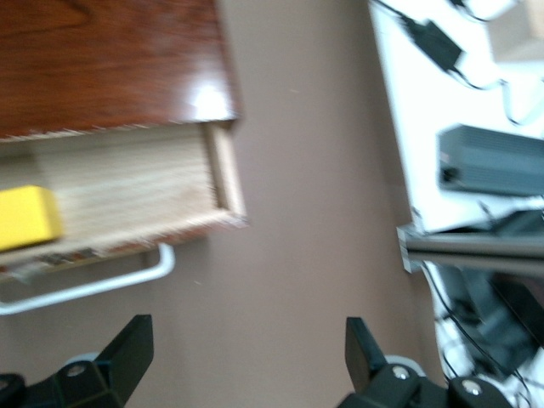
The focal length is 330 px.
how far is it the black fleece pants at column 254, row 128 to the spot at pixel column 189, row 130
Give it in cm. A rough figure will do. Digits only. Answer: not found
Pick the farther one: the block at column 26, row 218 or the spot at pixel column 78, row 388. Answer: block at column 26, row 218
